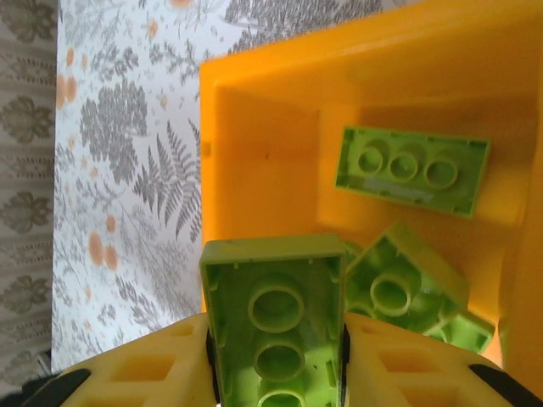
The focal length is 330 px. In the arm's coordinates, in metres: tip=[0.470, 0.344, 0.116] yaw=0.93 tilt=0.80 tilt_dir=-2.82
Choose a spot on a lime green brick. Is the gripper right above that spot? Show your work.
Lime green brick: at (273, 315)
Spot straight below the gripper: (278, 329)
Error right in the picture: about 0.008 m
Error up in the picture: about 0.009 m
Picture right, in the arm's axes = (cos(yaw), sin(yaw)) = (cos(0.93), sin(0.93)) = (0.598, 0.802)
Picture up, in the arm's axes = (-sin(yaw), cos(yaw)) = (-0.802, 0.598)
Move = error right * picture right + error up * picture up = 0.008 * (0.598, 0.802) + 0.009 * (-0.802, 0.598) = (-0.002, 0.012) m
Target = tip + move = (0.470, 0.344) + (-0.002, 0.012) = (0.468, 0.356) m
Distance to move = sqrt((-0.002)^2 + 0.012^2) = 0.012 m
Lined up (within 0.02 m)? 0.012 < 0.02, so yes
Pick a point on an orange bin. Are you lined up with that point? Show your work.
Orange bin: at (255, 127)
Spot straight below the gripper: (278, 329)
Error right in the picture: about -0.041 m
Error up in the picture: about 0.068 m
Picture right, in the arm's axes = (cos(yaw), sin(yaw)) = (cos(0.93), sin(0.93)) = (0.598, 0.802)
Picture up, in the arm's axes = (-sin(yaw), cos(yaw)) = (-0.802, 0.598)
Move = error right * picture right + error up * picture up = -0.041 * (0.598, 0.802) + 0.068 * (-0.802, 0.598) = (-0.079, 0.008) m
Target = tip + move = (0.470, 0.344) + (-0.079, 0.008) = (0.391, 0.352) m
Distance to move = sqrt((-0.079)^2 + 0.008^2) = 0.079 m
Lined up (within 0.02 m)? 0.079 >= 0.02, so no
